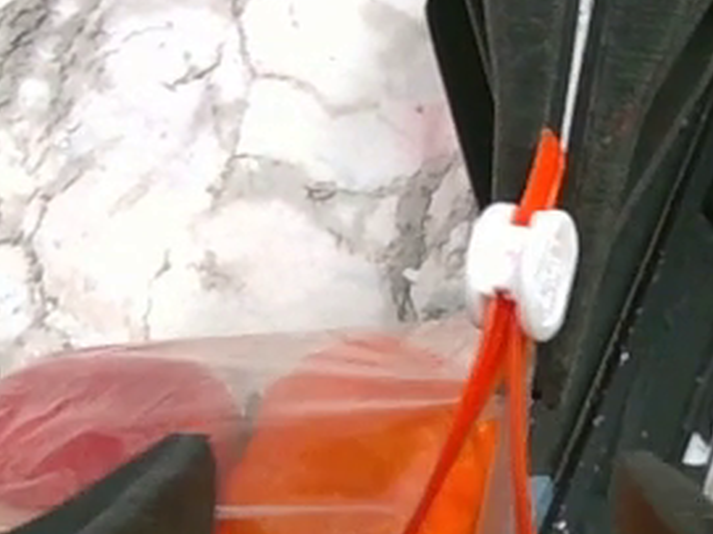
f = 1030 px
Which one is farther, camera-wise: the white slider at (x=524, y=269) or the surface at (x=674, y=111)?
surface at (x=674, y=111)

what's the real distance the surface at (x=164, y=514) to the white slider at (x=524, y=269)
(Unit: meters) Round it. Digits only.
0.05

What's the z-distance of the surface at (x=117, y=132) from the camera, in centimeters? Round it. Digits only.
42

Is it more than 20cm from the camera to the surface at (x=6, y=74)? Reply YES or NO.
YES

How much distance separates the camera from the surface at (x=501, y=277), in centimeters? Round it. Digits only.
13

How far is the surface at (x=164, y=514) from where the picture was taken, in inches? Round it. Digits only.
5

